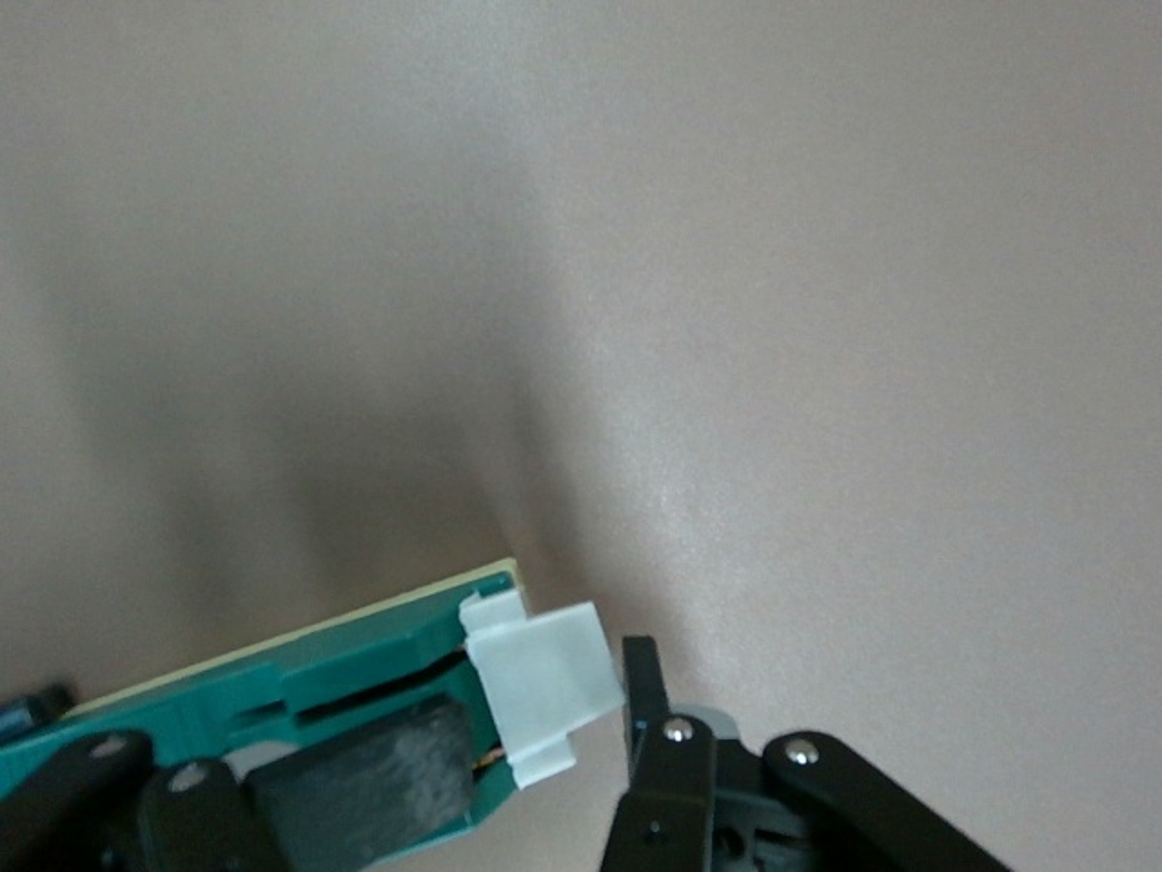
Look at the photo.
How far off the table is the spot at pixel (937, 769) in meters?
0.000
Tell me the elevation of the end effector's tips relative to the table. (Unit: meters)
0.020
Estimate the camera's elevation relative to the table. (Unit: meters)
0.186
